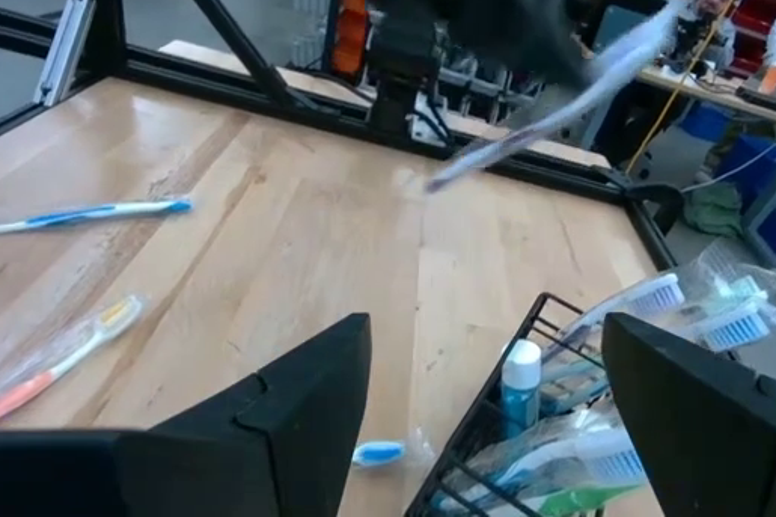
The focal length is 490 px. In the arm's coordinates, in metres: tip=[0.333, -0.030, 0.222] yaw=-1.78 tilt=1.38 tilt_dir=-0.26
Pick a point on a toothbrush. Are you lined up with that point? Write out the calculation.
Toothbrush: at (110, 323)
Going straight down, the gripper lands: below the picture
Error right in the picture: about -0.188 m
Error up in the picture: about 0.165 m
Picture right, in the arm's axes = (cos(yaw), sin(yaw)) = (cos(-1.78), sin(-1.78)) = (-0.208, -0.978)
Picture up, in the arm's axes = (-sin(yaw), cos(yaw)) = (0.978, -0.208)
Move = error right * picture right + error up * picture up = -0.188 * (-0.208, -0.978) + 0.165 * (0.978, -0.208) = (0.200, 0.150) m
New position = tip + move = (0.333, -0.030) + (0.200, 0.150) = (0.533, 0.120) m
Length of the move = sqrt(0.200^2 + 0.150^2) = 0.250 m
Lined up (within 0.02 m)? 0.250 >= 0.02, so no
